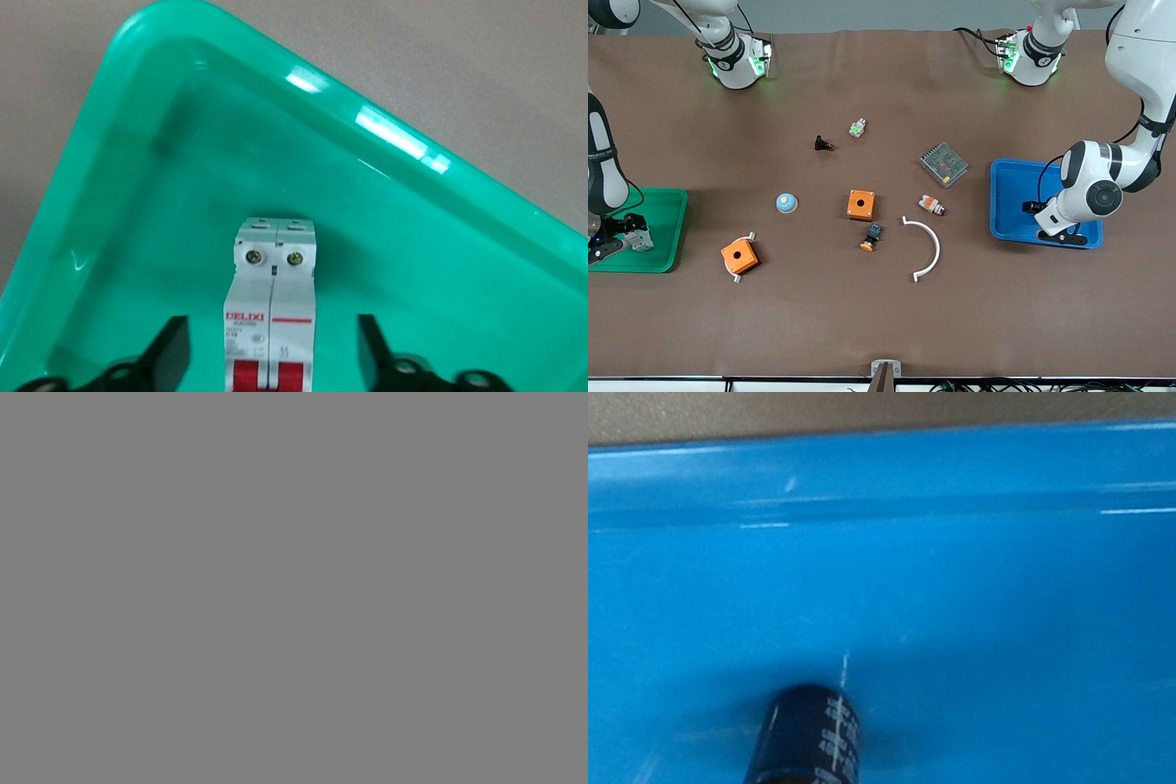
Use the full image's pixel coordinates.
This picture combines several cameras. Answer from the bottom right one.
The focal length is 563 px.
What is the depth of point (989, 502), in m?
0.142
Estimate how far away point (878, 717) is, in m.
0.172
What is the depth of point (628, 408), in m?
0.143
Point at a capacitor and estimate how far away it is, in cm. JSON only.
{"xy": [801, 780], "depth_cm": 12.4}
